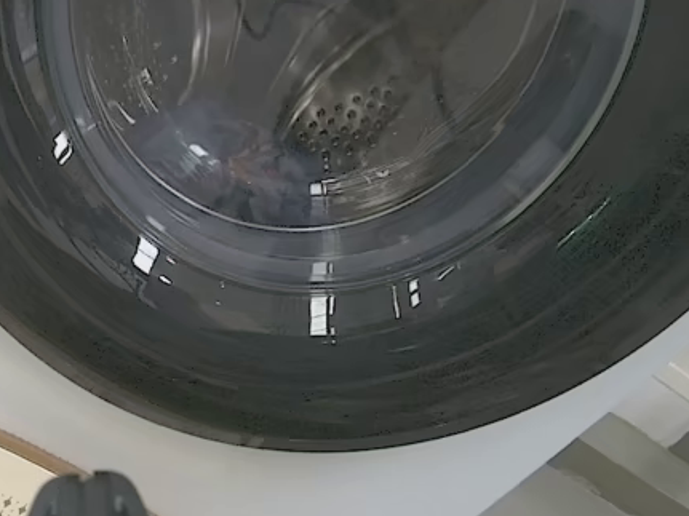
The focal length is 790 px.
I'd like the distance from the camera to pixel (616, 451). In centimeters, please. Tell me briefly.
The estimated depth of pixel (616, 451) from the camera is 150.9 cm.
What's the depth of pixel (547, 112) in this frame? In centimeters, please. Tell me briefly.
The depth of pixel (547, 112) is 46.1 cm.
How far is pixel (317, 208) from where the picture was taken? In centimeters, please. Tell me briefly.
Pixel (317, 208) appears at a camera distance of 48.5 cm.
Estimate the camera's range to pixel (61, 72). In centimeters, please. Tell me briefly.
The depth of pixel (61, 72) is 42.3 cm.
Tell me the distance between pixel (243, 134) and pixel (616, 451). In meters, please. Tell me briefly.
The distance separating pixel (243, 134) and pixel (616, 451) is roughly 1.233 m.
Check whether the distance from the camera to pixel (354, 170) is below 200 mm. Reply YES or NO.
NO
